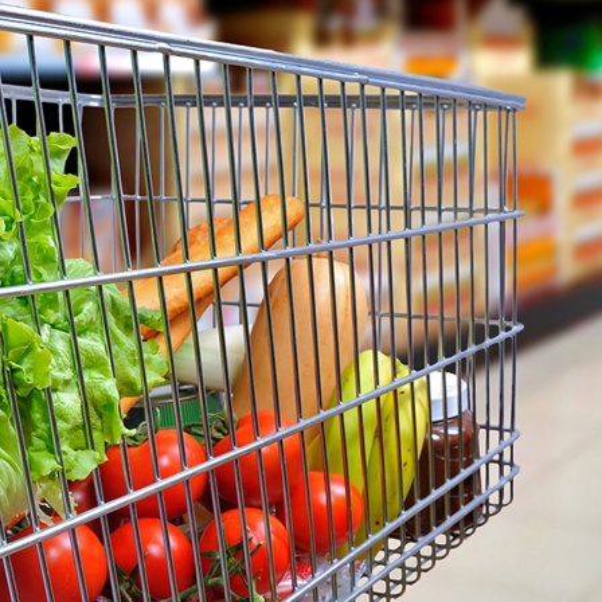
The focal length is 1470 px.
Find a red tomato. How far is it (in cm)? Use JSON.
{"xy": [148, 476], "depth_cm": 99.9}
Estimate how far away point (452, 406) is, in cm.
124.1
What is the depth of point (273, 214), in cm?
114.8
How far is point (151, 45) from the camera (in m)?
0.890
